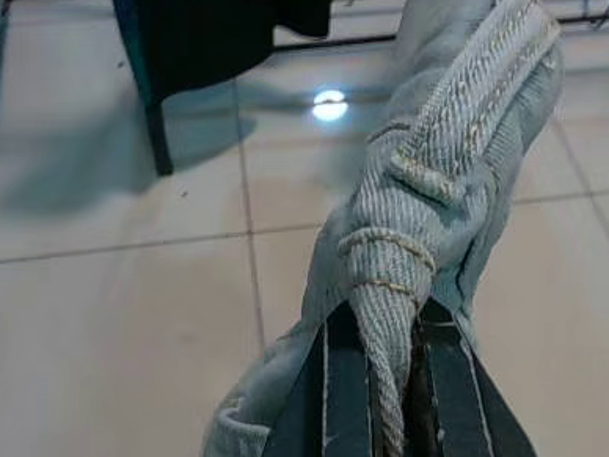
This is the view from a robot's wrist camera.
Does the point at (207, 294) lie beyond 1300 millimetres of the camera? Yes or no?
no

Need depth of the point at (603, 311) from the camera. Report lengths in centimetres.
roughly 89.5 centimetres

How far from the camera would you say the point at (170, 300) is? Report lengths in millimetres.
roughly 915 millimetres

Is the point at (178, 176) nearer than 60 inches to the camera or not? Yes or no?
yes

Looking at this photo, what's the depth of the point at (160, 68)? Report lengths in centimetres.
roughly 87.7 centimetres

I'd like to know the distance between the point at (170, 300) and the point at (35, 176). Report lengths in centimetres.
roughly 33.1 centimetres

